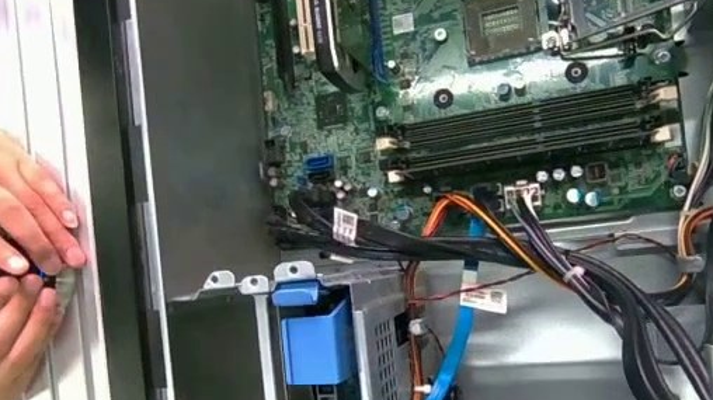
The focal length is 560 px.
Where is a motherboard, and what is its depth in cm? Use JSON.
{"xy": [480, 54], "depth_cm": 32.8}
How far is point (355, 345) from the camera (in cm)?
22.4
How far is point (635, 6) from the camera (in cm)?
29.6
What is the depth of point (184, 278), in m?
0.247
